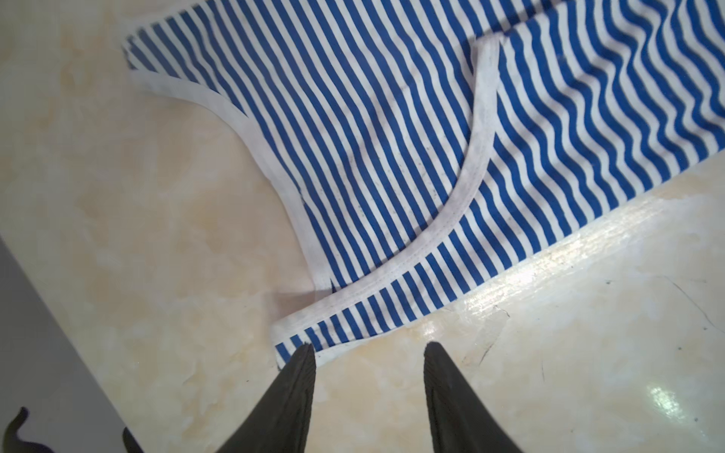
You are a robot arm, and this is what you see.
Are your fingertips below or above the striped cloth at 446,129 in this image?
The fingertips appear below the striped cloth at 446,129 in the image.
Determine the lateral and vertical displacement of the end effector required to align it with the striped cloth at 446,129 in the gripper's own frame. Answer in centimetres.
It's 5.0 cm right and 6.4 cm up.
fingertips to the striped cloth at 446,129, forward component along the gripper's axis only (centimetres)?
Approx. 9.9 cm.
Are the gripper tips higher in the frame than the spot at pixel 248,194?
No.
